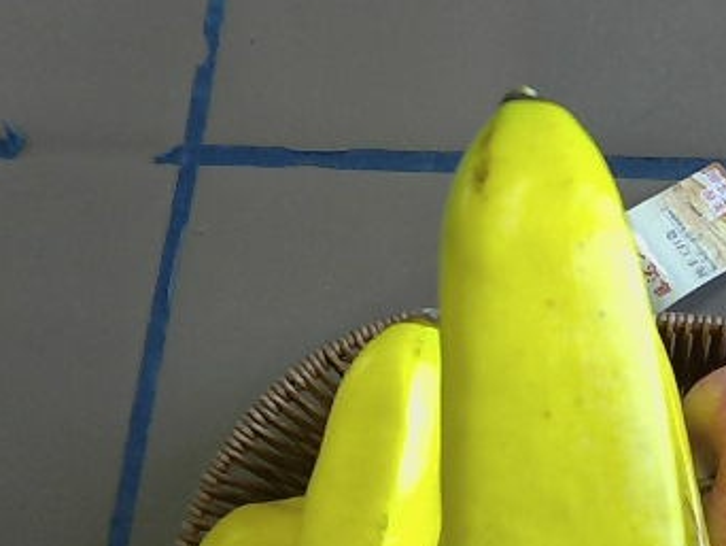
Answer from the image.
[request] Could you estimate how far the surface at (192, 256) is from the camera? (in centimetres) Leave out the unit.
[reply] 45.4
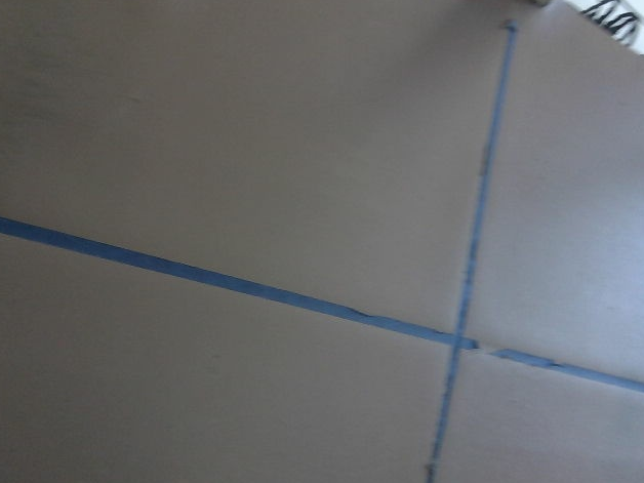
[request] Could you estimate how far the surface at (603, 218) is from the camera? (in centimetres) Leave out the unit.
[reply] 53.3
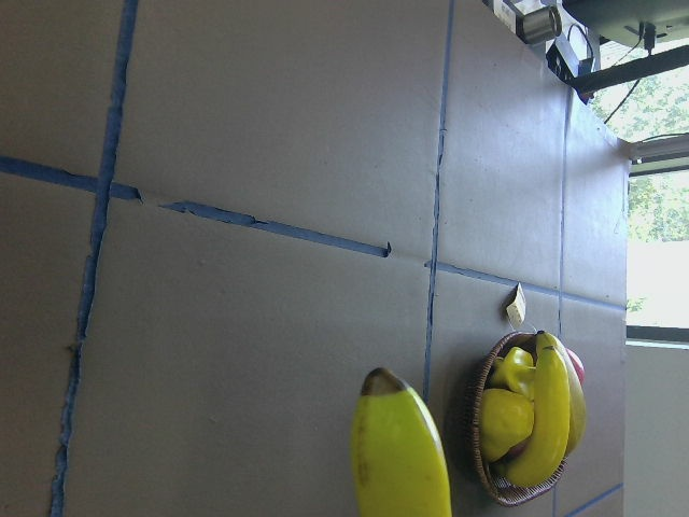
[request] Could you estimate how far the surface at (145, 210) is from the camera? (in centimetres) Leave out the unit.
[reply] 36.2
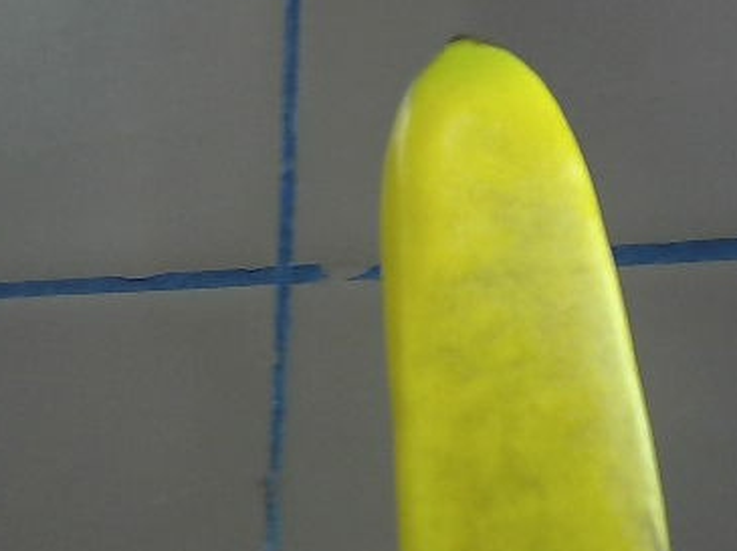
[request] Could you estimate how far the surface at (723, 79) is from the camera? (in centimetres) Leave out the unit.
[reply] 41.7
